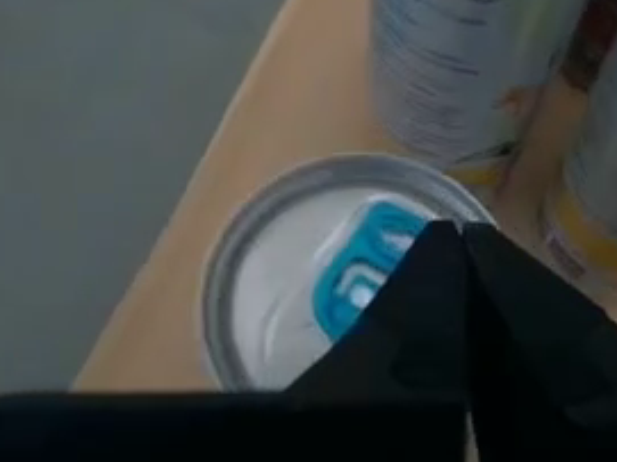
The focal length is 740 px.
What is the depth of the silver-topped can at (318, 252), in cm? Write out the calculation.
Actual size: about 4.5 cm
Endpoints: (205, 343), (425, 166)
Apparent size = sqrt((425 - 205)^2 + (343 - 166)^2) = 282 px
Depth = focal length * actual size / apparent size = 740 * 4.5 / 282 = 11.8 cm
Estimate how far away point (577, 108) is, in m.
0.297
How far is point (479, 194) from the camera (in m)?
0.244
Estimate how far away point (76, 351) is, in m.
1.175
